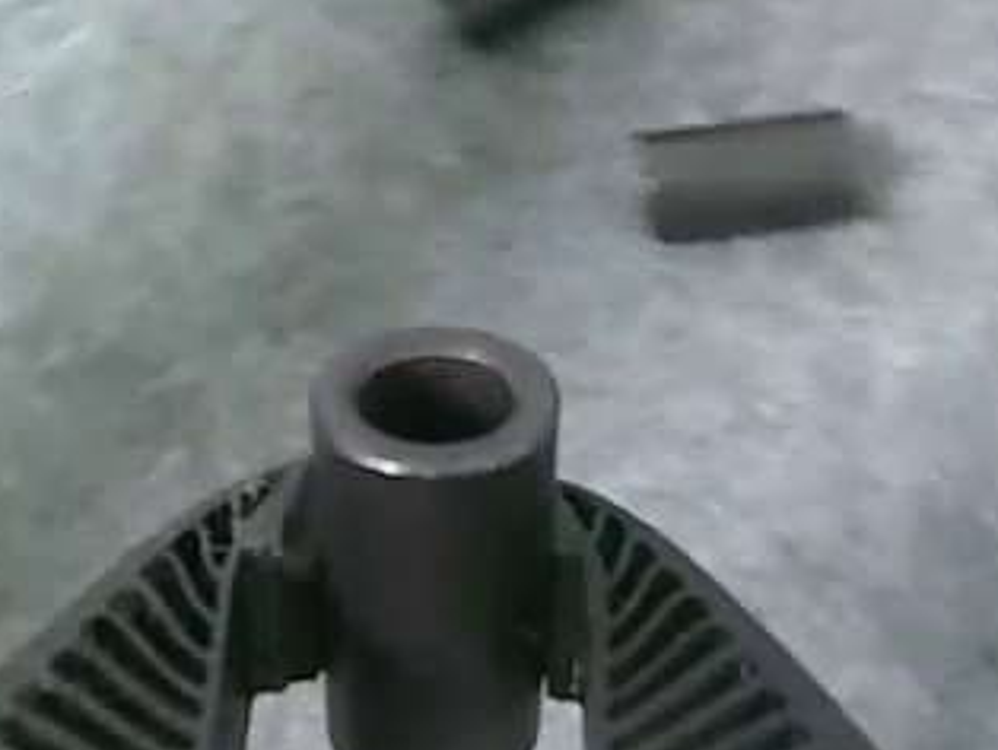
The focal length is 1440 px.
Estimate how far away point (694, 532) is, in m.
0.218
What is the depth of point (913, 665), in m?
0.206
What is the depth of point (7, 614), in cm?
23.2
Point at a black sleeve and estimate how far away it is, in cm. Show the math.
Position in the image: (430, 579)
Endpoints: (283, 556), (553, 572)
Span in pixels = √((553 − 283)² + (572 − 556)²) = 270 px
True span ≈ 2.2 cm
Distance = focal length × true span / span in pixels = 1440 × 2.2 / 270 = 11.7 cm
